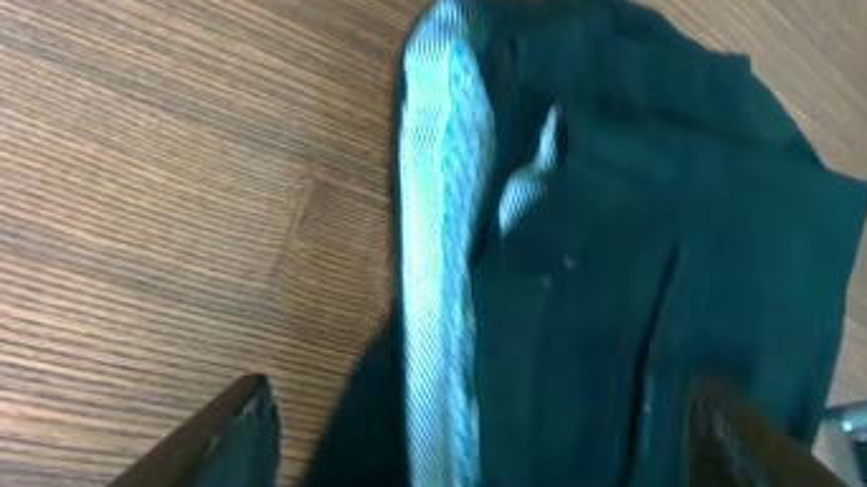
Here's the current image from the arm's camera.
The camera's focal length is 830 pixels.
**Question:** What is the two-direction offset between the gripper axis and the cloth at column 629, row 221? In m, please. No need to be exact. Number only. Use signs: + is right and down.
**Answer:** 0.05, 0.09

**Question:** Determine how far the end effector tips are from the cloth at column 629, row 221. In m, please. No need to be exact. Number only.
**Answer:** 0.20

